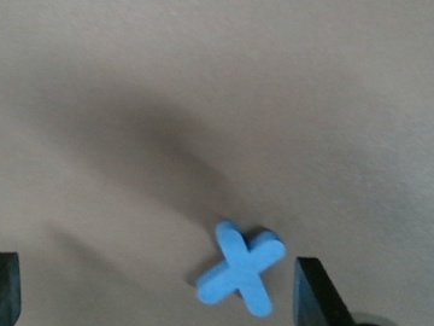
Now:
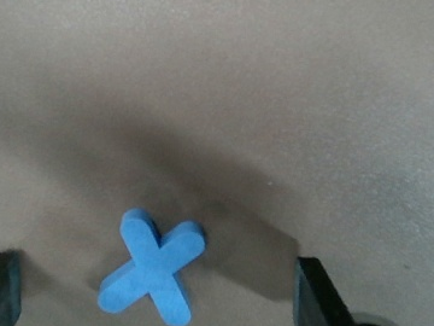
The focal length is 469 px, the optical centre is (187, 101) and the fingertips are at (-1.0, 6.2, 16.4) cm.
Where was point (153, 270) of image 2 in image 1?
[242, 270]
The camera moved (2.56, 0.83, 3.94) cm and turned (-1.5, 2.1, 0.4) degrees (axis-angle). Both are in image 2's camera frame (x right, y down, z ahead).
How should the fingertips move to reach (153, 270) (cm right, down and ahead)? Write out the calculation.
In image 1: (242, 270)
Lens distortion: small
Corrected for the turn = (242, 270) rotated by (1.5, -2.1, -0.4) degrees = (225, 255)
Shift in x = 225 − 153 = 72 px
Pixels from centre = 225 − 187 = 38 px
Depth = (focal length × move right − pixels from centre × move ahead) / shift = (469 × 2.56 − 38 × 3.94) / 72 = (1200.64 − 149.72) / 72 = 1050.92 / 72 = 14.6 cm
Right of the camera = (x − centre x) × depth / focal length = (153 − 187) × 14.6 / 469 = -1.1 cm
Down from the camera = (y − centre y) × depth / focal length = (270 − 101) × 14.6 / 469 = 5.3 cm
Offset = (right, down, depth) − fingertips = (-1.1, 5.3, 14.6) − (-1.0, 6.2, 16.4) = (-0.1, -0.9, -1.8) cm
Would closing now pinch that exact spot? maybe
